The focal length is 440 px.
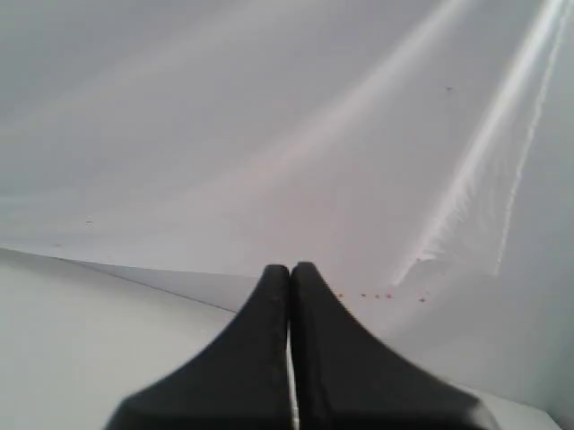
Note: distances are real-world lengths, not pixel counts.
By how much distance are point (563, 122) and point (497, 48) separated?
19.0 centimetres

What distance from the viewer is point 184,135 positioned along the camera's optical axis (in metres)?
0.592

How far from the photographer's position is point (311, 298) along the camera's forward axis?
0.328ft

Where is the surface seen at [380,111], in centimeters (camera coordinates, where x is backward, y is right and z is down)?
(-60.1, 13.0, -11.4)

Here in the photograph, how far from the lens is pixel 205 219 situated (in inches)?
25.24

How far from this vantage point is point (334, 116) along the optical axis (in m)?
0.598

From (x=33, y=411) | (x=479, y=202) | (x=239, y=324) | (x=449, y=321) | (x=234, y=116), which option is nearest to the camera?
(x=239, y=324)

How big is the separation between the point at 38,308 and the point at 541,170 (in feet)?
2.448

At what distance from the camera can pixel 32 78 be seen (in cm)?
53.9

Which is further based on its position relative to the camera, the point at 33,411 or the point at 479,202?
the point at 479,202

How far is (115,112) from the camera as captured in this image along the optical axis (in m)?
0.569

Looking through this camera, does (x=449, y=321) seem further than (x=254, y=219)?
Yes

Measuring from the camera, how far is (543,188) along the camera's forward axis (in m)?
0.712

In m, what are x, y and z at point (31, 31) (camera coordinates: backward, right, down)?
(-0.517, -0.294, -0.189)

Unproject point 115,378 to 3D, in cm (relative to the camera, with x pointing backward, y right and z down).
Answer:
(-51.0, -19.4, 21.0)

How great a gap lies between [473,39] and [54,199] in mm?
589

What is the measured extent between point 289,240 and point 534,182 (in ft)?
1.306

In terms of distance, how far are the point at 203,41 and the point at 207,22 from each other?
2.2 centimetres

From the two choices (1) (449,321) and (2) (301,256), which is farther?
(1) (449,321)

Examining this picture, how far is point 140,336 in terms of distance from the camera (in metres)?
0.597

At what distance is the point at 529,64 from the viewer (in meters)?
0.587

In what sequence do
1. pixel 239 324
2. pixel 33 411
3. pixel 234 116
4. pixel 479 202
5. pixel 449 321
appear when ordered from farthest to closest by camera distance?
pixel 449 321, pixel 479 202, pixel 234 116, pixel 33 411, pixel 239 324

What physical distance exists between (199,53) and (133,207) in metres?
0.231
